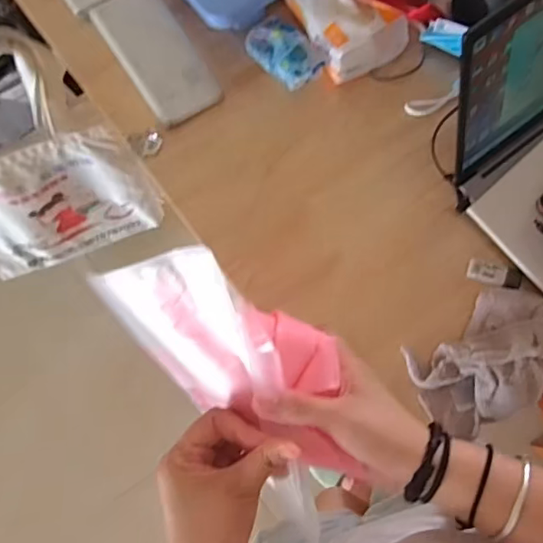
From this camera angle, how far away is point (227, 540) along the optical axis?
34.5 cm

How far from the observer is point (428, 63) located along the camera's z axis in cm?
61.9

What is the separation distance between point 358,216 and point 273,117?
14.7 centimetres

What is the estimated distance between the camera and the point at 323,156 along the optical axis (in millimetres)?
616

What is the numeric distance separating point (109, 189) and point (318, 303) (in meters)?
0.680

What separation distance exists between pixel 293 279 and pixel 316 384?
0.779 feet

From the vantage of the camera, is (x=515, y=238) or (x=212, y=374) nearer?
(x=212, y=374)

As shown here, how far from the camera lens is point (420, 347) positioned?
55.7cm

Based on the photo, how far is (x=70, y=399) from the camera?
1.391 meters

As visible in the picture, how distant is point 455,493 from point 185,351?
0.204 m

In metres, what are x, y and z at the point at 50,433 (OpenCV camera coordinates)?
(-0.483, 0.379, 1.383)

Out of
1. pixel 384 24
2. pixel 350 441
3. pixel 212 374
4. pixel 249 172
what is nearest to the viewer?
pixel 350 441

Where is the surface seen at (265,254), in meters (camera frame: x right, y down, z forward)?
(0.001, -0.017, 0.599)

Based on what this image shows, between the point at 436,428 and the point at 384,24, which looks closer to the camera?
the point at 436,428

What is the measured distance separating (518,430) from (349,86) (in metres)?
0.983

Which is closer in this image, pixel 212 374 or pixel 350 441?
pixel 350 441

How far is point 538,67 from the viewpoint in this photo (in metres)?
0.485

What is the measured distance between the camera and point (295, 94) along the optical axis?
0.626m

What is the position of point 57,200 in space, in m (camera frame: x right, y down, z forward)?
(-0.360, -0.123, 1.091)

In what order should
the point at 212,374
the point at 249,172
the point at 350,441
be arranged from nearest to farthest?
the point at 350,441
the point at 212,374
the point at 249,172

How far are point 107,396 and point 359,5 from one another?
1.139 m

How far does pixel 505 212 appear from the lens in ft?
1.834

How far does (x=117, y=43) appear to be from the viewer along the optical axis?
62.5 cm
